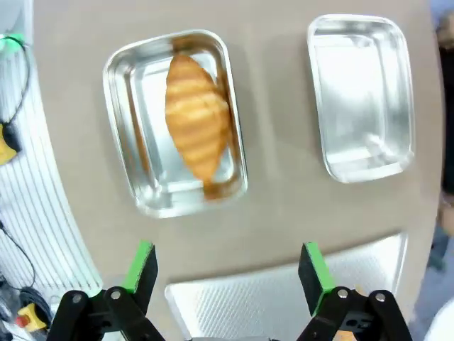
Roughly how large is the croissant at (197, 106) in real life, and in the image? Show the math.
Actual size: about 13.0 cm
Edge pixels: (197, 62), (197, 177)
Apparent size = 177 - 62 = 115 px
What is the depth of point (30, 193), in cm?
47.2
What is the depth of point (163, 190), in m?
0.32
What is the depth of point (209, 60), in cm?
27.6
